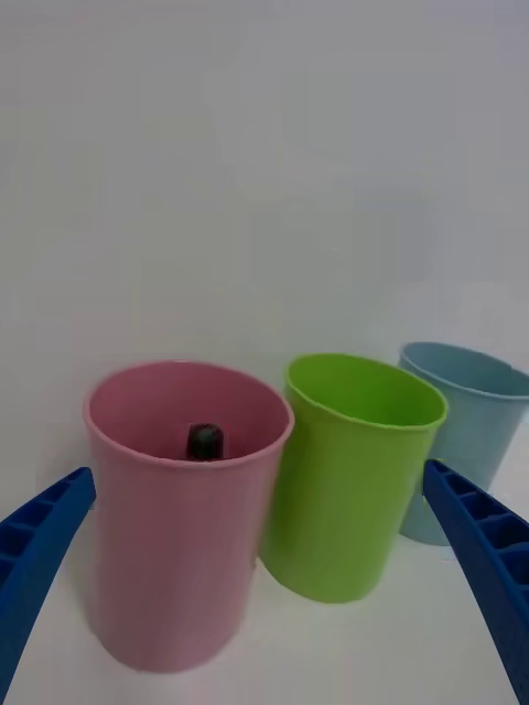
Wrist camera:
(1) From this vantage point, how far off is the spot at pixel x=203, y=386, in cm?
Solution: 42.8cm.
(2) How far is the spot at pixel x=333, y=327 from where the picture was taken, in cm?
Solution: 60.7cm.
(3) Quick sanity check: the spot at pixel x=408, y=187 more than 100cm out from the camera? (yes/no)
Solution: No.
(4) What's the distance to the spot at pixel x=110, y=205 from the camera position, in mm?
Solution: 441mm.
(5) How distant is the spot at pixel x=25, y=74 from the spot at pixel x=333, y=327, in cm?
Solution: 43.7cm.
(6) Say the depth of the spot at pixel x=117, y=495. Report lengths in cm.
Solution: 29.7cm.
